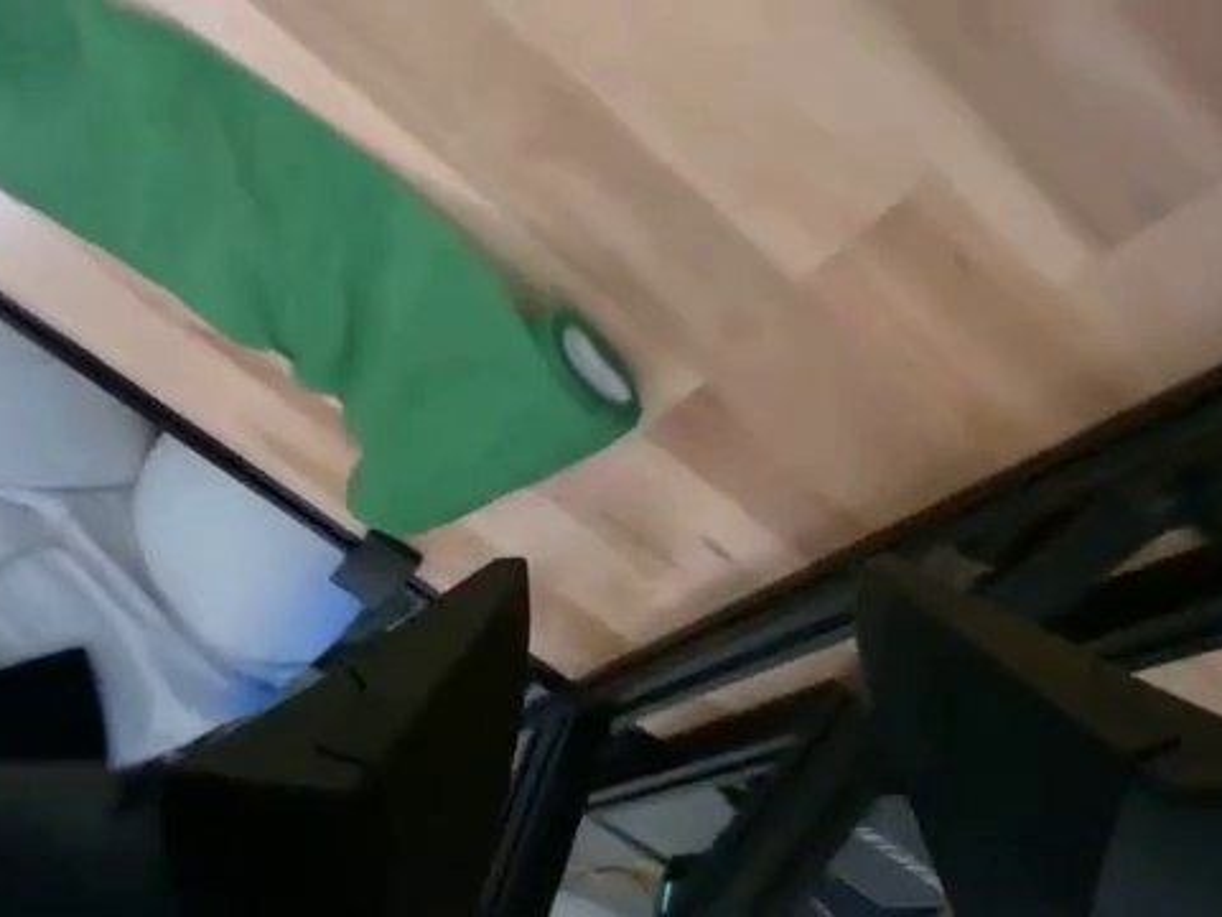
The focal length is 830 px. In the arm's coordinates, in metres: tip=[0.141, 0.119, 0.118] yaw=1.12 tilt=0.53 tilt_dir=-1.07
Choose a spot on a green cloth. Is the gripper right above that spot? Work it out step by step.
Green cloth: at (98, 113)
Where the gripper would land: (852, 163)
Offset right in the image ≈ -0.223 m
Offset up in the image ≈ -0.012 m, ignoring height (the point only appears above the landing spot because of the viewpoint)
Image right, in the arm's axes = (cos(yaw), sin(yaw)) = (cos(1.12), sin(1.12)) = (0.436, 0.900)
Image up, in the arm's axes = (-sin(yaw), cos(yaw)) = (-0.900, 0.436)
Move = offset right * image right + offset up * image up = -0.223 * (0.436, 0.900) + (-0.012) * (-0.900, 0.436) = (-0.086, -0.206) m
Goal = tip + move = (0.141, 0.119) + (-0.086, -0.206) = (0.055, -0.087) m
Length of the move = sqrt((-0.086)^2 + (-0.206)^2) = 0.223 m
Lined up (within 0.02 m)? 0.223 >= 0.02, so no
